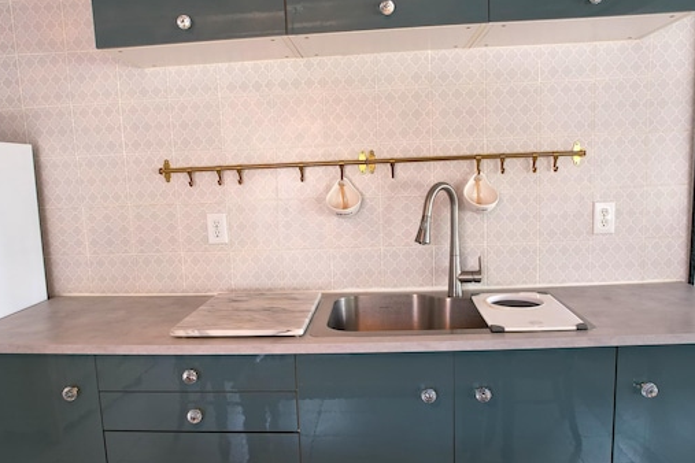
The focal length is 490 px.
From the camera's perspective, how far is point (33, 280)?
70.8 inches

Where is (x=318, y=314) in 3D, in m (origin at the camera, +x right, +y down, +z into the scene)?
(-0.10, 0.27, 1.59)

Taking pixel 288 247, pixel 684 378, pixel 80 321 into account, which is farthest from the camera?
pixel 288 247

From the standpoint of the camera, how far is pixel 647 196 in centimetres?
179

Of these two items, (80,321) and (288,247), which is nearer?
(80,321)

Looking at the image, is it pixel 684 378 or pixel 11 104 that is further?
pixel 11 104

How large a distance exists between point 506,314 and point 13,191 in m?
1.74

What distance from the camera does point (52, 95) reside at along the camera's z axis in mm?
1857

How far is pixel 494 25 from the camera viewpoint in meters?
1.49

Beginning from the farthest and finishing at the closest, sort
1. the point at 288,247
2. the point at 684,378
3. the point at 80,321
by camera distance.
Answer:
the point at 288,247 → the point at 80,321 → the point at 684,378

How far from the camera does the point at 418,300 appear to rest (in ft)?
5.85

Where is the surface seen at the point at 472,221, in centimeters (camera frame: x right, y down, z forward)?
(46, -4, 181)

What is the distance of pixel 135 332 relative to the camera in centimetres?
144

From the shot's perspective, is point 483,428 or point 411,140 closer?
point 483,428

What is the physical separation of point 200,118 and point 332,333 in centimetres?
98

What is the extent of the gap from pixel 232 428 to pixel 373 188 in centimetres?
95

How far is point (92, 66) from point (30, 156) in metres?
0.42

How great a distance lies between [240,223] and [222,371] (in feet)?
2.18

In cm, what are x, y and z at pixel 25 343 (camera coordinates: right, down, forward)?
(-92, 32, 137)

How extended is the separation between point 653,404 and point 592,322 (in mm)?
256

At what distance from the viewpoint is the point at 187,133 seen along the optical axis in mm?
1838

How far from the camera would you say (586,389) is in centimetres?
132

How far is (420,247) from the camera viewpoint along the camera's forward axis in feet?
5.98
